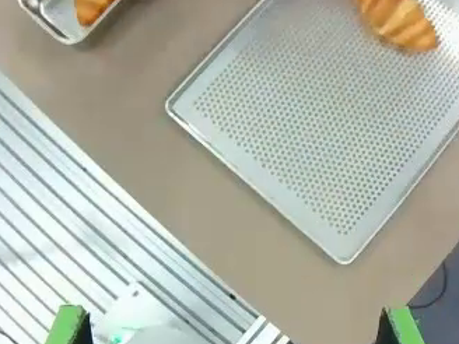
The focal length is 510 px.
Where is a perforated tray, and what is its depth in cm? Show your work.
Location: (332, 120)
Opposite edges: (259, 1), (435, 157)
Apparent size = sqrt((435 - 259)^2 + (157 - 1)^2) = 235 px
True size: about 31.0 cm
Depth = focal length * true size / apparent size = 510 * 31.0 / 235 = 67.3 cm
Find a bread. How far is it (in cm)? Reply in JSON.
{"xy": [393, 16], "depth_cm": 60.2}
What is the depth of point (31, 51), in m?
0.652
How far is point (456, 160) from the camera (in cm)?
62.8
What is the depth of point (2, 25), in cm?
65.7
